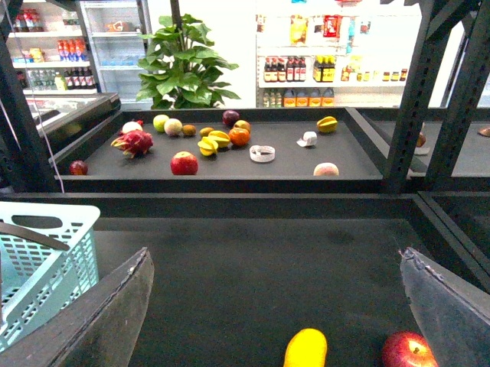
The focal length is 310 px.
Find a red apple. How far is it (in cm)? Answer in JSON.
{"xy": [184, 162], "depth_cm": 102.2}
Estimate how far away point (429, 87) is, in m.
0.681
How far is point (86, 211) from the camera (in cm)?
56.4
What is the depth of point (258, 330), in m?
0.561
